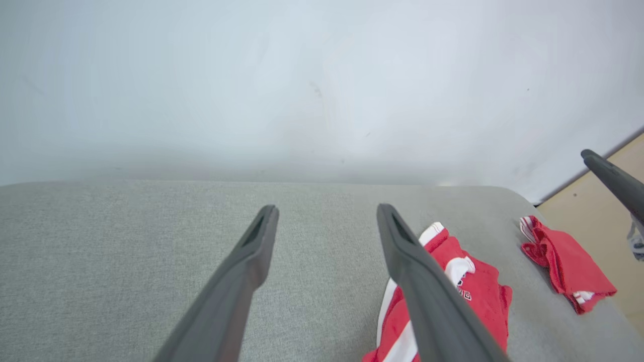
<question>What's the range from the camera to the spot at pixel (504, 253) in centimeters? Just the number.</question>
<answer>42.8</answer>
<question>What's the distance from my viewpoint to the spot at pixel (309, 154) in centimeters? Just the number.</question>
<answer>56.3</answer>
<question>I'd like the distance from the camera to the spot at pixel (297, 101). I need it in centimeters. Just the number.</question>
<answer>45.8</answer>
